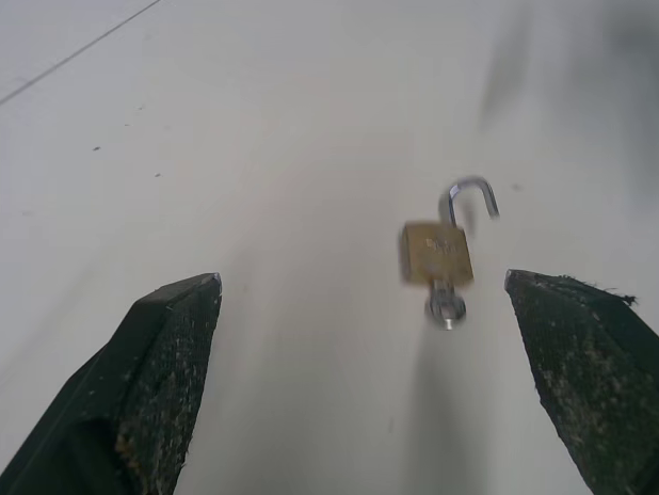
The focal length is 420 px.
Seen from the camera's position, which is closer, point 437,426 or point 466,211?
point 437,426

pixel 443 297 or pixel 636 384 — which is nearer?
pixel 636 384

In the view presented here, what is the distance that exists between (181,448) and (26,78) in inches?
8.95

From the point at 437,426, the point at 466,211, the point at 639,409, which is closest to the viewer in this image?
the point at 639,409

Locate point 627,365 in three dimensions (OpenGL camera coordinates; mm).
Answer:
(45, -18, -63)

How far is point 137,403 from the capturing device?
0.202ft

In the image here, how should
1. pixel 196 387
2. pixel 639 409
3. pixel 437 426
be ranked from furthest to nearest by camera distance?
pixel 437 426 > pixel 196 387 > pixel 639 409

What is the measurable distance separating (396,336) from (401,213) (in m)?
0.05

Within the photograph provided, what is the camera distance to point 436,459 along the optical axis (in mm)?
117

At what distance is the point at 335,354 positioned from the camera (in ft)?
0.44

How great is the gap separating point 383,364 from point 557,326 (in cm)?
6.4

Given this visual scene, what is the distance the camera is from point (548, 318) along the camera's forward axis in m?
0.08

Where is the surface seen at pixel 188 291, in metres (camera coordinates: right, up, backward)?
(-0.029, -0.009, -0.085)

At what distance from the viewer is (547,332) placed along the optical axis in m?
0.08

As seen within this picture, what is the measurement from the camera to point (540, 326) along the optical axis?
0.09m

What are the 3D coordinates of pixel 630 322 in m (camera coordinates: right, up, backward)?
(0.050, -0.013, -0.069)

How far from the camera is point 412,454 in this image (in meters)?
0.12

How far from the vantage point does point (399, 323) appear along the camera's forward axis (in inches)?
5.65

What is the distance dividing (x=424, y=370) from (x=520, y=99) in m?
0.17

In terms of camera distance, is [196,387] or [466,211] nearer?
[196,387]

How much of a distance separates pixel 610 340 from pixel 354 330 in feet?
0.27

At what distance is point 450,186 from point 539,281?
97 millimetres

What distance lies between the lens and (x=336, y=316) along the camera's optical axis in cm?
14.3
